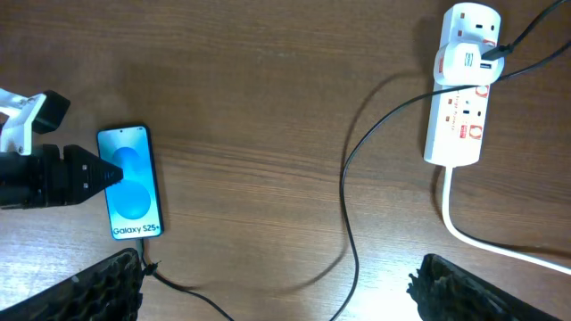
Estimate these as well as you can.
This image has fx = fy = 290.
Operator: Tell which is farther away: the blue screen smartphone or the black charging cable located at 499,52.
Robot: The blue screen smartphone.
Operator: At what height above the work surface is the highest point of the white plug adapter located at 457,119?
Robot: 6.0 cm.
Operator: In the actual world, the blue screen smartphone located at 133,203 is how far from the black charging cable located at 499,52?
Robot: 49.2 cm.
